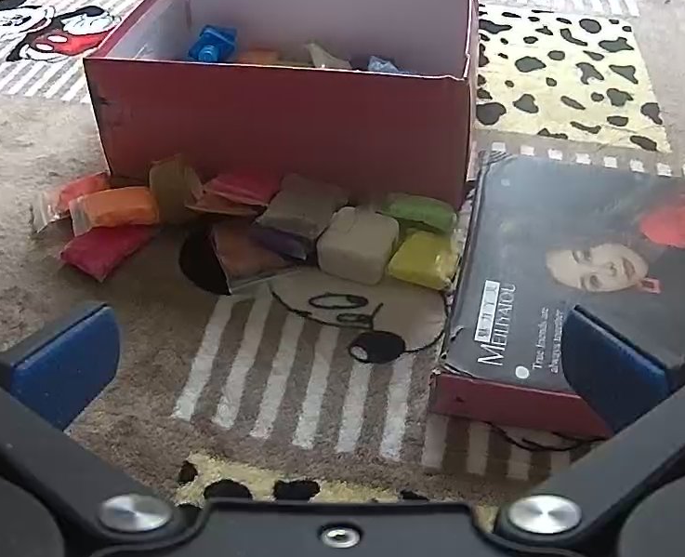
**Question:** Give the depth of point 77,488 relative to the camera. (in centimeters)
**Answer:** 6.2 centimeters.

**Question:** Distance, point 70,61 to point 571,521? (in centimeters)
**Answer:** 72.9 centimeters.

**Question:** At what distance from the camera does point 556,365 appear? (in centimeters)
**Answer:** 36.0 centimeters.

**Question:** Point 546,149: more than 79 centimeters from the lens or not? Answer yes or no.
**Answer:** No.

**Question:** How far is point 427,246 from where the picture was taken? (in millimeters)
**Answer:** 452 millimeters.

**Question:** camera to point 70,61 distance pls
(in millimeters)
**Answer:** 670 millimeters.

